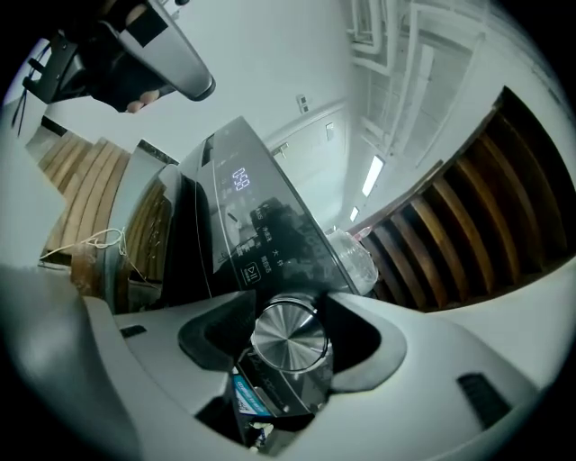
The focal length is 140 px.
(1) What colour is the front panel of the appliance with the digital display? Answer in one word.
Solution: Black
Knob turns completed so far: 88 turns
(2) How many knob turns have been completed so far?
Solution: 88 turns
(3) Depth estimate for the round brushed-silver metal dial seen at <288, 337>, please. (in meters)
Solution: 0.08 m.
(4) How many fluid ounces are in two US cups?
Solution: 16 fluid ounces
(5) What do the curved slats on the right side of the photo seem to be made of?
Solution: Wood
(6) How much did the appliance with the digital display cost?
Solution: I can't tell its price from the photo.
